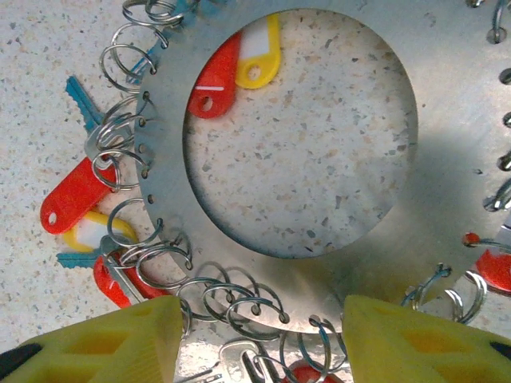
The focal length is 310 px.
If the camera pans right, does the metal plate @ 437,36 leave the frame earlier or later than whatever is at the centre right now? later
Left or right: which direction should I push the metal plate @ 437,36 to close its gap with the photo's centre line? left
